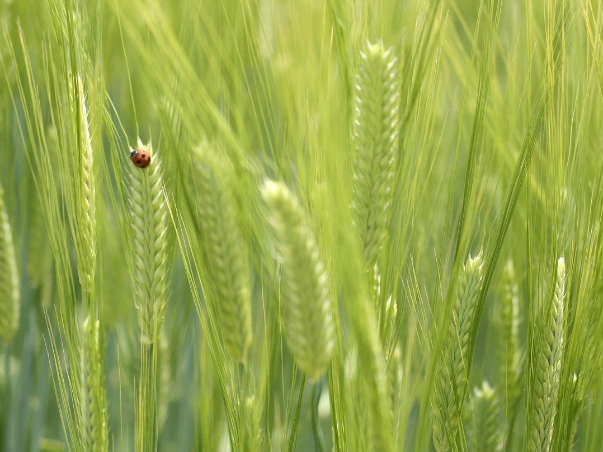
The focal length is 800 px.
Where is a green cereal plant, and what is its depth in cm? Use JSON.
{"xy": [147, 283], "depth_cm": 27.4}
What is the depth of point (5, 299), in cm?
35.4
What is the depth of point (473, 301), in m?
0.29
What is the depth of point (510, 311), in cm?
33.7
